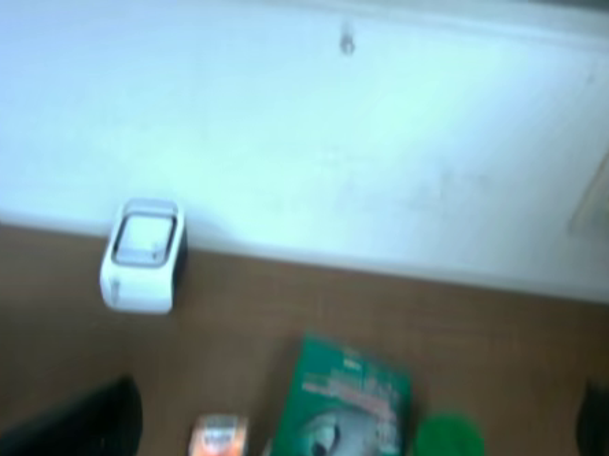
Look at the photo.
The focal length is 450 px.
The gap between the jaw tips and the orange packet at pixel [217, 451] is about 40.3 cm.
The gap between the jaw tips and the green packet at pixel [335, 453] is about 35.6 cm.
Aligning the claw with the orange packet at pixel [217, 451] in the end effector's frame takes 13.1 cm left and 29.5 cm down.
